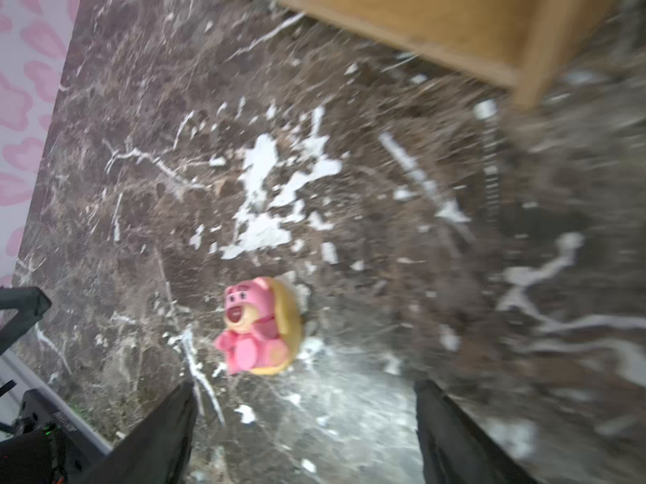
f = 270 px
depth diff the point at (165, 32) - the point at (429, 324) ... 0.16 m
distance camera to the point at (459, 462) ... 0.07 m
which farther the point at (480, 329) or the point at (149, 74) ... The point at (149, 74)
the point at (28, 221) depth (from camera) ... 0.41 m
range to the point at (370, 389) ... 0.17 m
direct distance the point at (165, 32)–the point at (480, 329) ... 0.43 m
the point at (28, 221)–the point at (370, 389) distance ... 0.58 m
